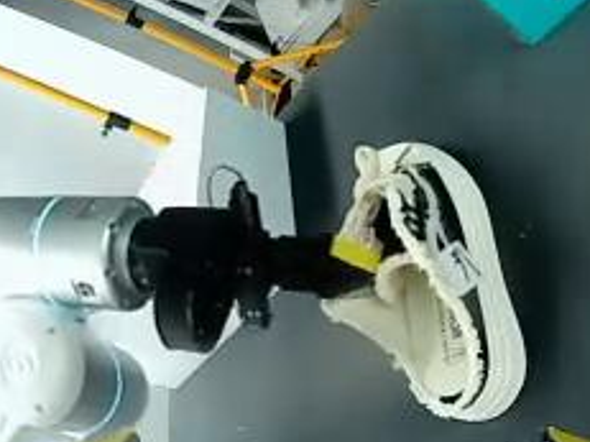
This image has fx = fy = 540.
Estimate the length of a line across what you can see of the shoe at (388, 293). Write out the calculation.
Real span ≈ 13.2 cm
Opposite edges: (326, 311), (499, 263)
Span in pixels = √((499 − 326)² + (311 − 263)²) = 180 px
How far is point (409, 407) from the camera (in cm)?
43.4
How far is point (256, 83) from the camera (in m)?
2.406
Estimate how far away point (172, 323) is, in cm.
35.2
